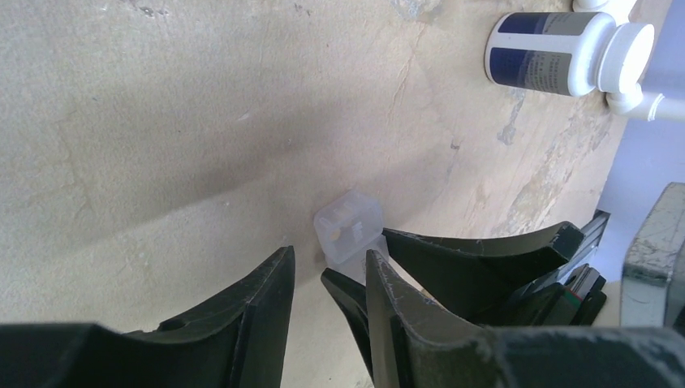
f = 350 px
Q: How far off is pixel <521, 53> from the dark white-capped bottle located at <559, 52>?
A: Around 0.025 m.
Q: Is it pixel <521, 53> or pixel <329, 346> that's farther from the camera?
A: Pixel <329, 346>.
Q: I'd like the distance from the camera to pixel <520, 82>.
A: Around 0.247 m.
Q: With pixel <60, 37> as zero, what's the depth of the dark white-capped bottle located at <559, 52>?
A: Around 0.098 m.
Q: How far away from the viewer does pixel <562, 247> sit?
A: Around 0.143 m.
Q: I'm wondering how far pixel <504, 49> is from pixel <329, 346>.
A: Around 0.255 m.
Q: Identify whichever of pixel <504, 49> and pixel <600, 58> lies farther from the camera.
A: Pixel <504, 49>.
